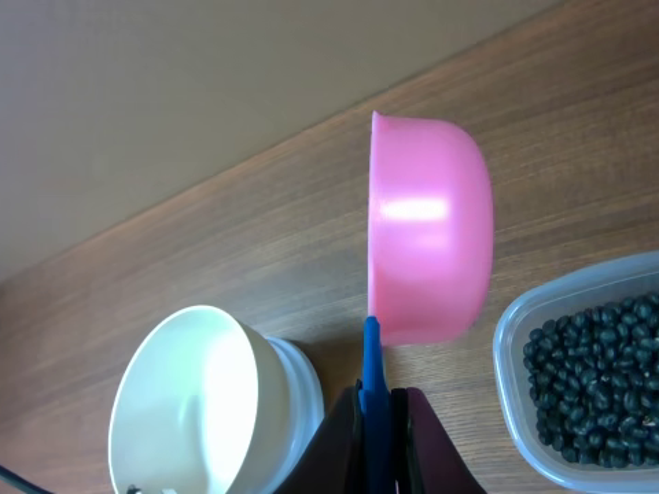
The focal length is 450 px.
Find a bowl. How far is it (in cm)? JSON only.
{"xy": [218, 412], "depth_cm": 41.0}
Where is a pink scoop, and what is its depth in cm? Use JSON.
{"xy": [430, 214], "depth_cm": 10.8}
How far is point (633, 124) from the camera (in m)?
0.356
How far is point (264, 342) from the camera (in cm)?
36.4
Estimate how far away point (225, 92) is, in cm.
48.8
